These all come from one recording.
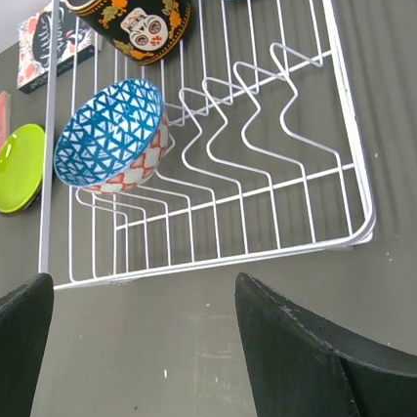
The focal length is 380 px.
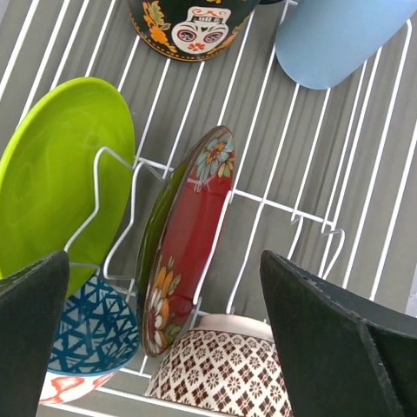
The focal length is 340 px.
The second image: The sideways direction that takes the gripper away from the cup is left.
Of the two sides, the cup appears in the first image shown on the left.
